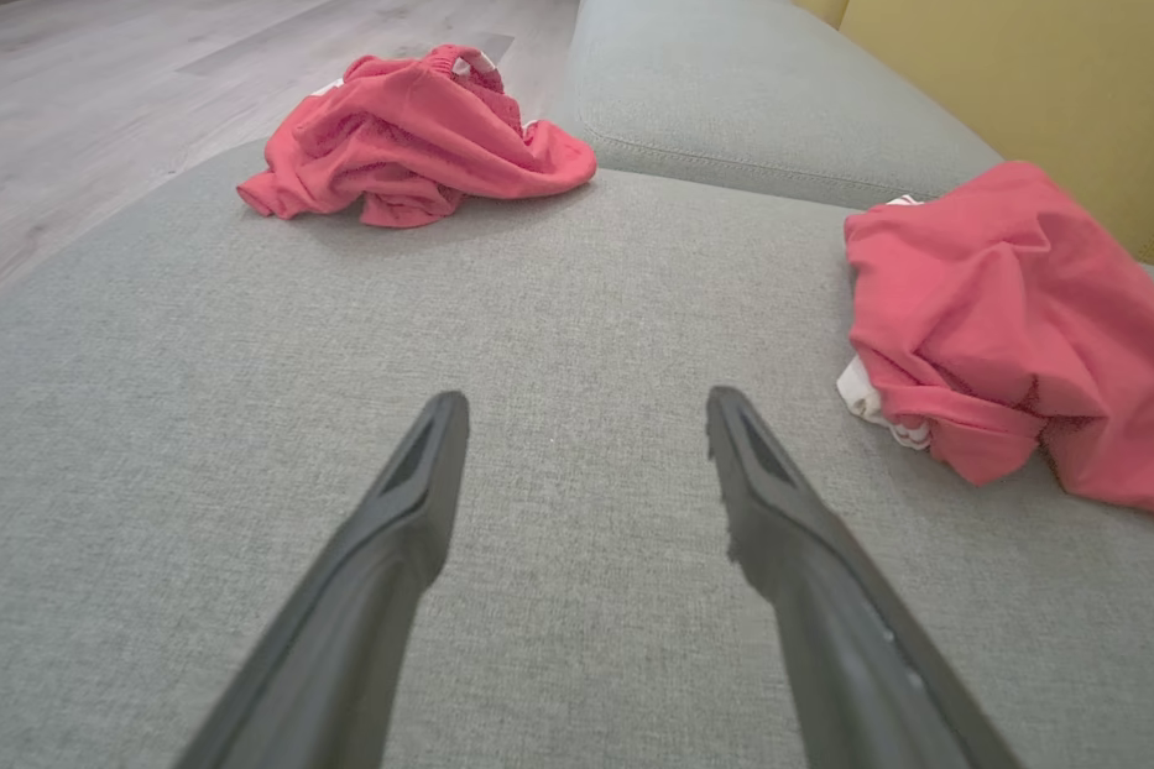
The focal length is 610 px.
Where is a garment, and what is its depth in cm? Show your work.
Position in the image: (405, 139)
Edge pixels: (401, 60), (423, 224)
Span in pixels = √((423 - 401)² + (224 - 60)²) = 165 px
Real span ≈ 8.0 cm
Depth = focal length · real span / span in pixels = 610 · 8.0 / 165 = 29.6 cm
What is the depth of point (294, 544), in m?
0.179
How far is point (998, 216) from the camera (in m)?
0.249
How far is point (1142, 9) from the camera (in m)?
0.611
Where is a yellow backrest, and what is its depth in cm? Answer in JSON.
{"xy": [1131, 21], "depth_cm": 62.1}
